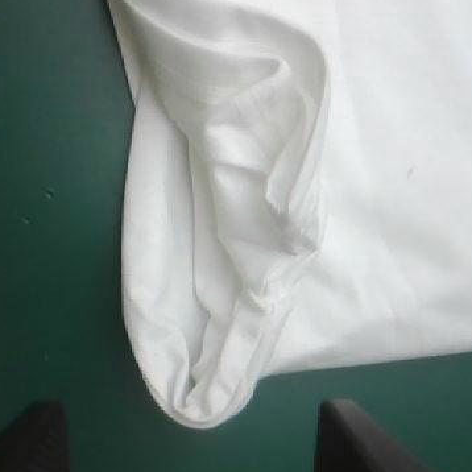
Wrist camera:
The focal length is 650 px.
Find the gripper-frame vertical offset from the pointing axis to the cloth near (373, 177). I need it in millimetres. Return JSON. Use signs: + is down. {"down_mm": -16}
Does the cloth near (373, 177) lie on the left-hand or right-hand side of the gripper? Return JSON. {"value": "right"}
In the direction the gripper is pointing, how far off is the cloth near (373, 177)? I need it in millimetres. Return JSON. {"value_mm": 160}
